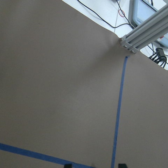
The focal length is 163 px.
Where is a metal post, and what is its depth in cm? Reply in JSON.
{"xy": [154, 24], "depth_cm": 43.7}
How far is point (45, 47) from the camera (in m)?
0.387
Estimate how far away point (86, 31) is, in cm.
47.5
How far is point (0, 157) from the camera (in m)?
0.273
